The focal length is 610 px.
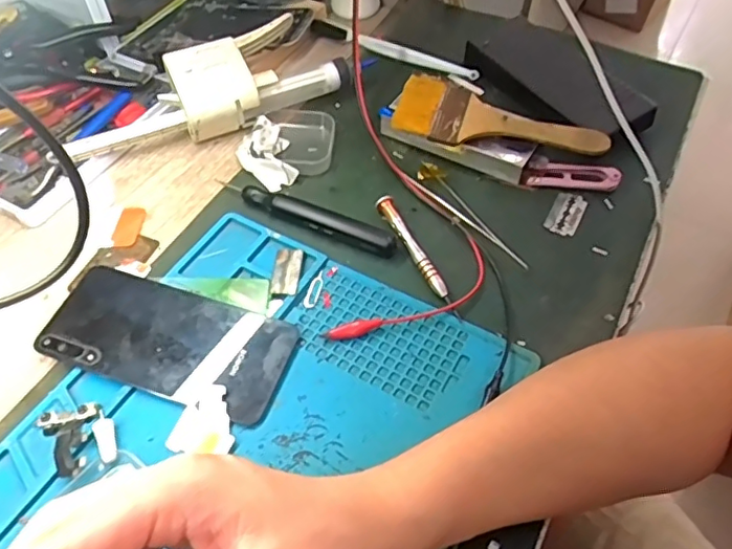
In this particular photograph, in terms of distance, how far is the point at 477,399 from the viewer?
0.37 meters

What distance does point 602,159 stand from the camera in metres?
0.46

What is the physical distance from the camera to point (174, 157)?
506mm

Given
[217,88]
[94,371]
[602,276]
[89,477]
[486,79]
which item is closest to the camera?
[89,477]

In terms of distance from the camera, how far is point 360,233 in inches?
17.11

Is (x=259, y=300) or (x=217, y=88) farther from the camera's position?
(x=217, y=88)

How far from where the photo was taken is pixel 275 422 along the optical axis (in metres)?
0.36

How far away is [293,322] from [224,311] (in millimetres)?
46

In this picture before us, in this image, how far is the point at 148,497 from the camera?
21.2cm

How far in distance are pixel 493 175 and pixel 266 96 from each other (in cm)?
19.5

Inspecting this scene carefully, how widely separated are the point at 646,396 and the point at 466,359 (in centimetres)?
11.3

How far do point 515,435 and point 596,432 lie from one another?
40mm

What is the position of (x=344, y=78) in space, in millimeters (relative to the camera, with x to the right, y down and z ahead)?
(-19, -172, 533)

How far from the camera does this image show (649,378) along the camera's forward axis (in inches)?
11.87

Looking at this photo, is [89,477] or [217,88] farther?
[217,88]

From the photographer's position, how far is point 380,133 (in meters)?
0.52

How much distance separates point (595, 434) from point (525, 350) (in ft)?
0.33

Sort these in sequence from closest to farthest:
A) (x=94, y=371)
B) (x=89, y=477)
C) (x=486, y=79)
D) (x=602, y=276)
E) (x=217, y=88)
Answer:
1. (x=89, y=477)
2. (x=94, y=371)
3. (x=602, y=276)
4. (x=217, y=88)
5. (x=486, y=79)

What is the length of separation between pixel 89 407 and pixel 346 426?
151 mm

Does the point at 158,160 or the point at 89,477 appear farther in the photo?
the point at 158,160

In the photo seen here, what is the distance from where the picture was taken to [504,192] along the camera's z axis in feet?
1.53

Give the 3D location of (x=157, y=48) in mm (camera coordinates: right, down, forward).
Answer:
(-202, -219, 590)

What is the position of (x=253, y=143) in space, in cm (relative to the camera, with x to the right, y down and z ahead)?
(-8.9, -10.4, 48.3)
